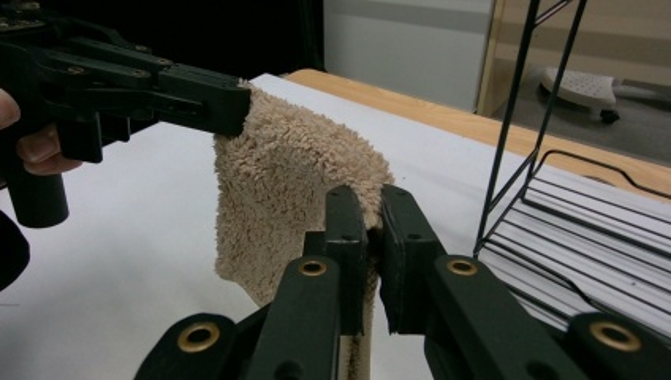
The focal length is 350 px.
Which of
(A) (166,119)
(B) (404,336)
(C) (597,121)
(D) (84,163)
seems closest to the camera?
(A) (166,119)

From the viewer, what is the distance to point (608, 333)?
5.4 centimetres

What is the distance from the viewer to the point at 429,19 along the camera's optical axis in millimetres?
1434

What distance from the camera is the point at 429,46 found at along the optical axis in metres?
1.496

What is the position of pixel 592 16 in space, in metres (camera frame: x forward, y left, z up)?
(1.100, -0.831, 0.558)

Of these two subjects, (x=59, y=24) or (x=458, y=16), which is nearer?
(x=59, y=24)

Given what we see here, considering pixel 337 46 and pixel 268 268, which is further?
pixel 337 46

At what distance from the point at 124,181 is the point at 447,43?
138.9 centimetres

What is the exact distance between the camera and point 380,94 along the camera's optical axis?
0.591m

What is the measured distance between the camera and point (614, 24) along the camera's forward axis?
3.516ft

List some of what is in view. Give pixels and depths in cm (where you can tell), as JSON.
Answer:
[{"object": "towel", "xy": [285, 182], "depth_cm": 14.0}, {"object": "wire rack", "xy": [570, 214]}]

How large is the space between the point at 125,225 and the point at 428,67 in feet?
4.855

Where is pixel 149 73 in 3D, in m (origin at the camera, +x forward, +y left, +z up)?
(0.157, 0.085, 0.053)

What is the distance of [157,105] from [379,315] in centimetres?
20.8

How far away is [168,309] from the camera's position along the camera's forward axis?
28.5 centimetres

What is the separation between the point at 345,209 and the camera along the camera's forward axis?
3.56 inches

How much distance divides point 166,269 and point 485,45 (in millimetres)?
1426

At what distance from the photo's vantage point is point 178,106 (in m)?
0.156
